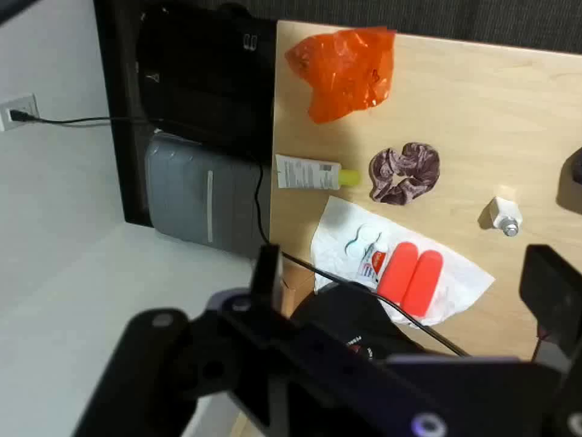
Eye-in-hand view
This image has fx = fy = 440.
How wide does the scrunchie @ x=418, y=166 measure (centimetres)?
Around 9.7 centimetres across.
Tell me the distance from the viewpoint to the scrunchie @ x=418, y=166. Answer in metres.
0.597 metres, roughly.
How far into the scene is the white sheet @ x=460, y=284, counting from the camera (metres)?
I'd say 0.690 metres.
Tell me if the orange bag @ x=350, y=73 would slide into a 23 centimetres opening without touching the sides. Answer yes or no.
Yes.
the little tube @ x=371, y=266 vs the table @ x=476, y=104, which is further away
The more distant is the little tube.
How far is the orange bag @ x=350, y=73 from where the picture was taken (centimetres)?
About 56.4 centimetres from the camera.
